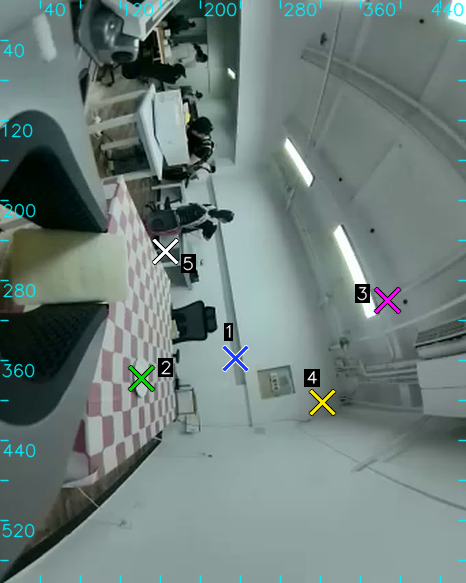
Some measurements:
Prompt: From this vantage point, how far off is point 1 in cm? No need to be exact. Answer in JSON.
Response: {"result_cm": 337}

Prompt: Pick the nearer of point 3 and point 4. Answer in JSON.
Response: {"result": "point 3"}

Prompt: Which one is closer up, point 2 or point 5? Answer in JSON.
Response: {"result": "point 2"}

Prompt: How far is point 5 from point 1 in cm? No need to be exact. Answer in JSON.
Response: {"result_cm": 247}

